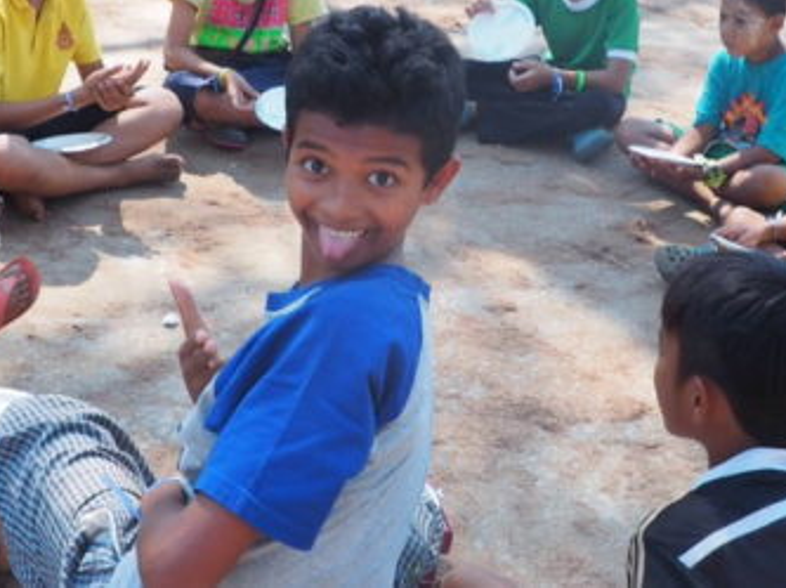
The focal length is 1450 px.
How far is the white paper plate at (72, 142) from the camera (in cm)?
412.5
